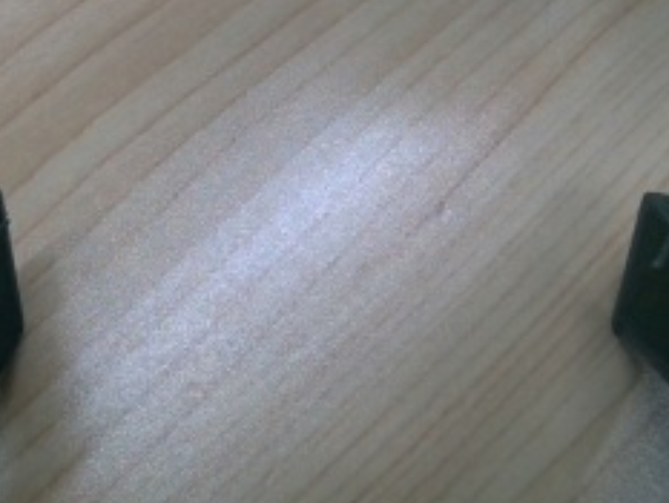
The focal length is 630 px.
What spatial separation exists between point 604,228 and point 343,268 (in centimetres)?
4.6

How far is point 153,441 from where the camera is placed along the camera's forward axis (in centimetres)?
9.0

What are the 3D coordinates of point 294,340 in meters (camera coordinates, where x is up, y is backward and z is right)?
(-0.014, -0.098, -0.007)

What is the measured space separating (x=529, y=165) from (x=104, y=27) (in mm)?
83

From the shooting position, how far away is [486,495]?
0.093 metres

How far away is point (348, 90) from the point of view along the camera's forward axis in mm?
115

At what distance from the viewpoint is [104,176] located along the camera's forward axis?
0.104 metres

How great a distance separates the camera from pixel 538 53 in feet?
0.402

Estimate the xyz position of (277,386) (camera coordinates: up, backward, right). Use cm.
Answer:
(-2.0, -9.5, -0.9)

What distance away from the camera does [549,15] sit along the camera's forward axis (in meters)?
0.126

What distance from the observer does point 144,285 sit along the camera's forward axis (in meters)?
0.098

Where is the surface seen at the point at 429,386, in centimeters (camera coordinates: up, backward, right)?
(-2.1, -9.8, 1.4)

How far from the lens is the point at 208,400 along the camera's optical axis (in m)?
0.093

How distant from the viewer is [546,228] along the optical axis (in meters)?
0.109

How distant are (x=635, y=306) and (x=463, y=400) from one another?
0.028 metres

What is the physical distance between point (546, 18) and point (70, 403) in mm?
112

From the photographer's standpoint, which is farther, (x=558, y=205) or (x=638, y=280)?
(x=558, y=205)

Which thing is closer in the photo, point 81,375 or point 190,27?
point 81,375

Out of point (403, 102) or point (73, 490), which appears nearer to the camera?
point (73, 490)

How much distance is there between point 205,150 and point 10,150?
34mm
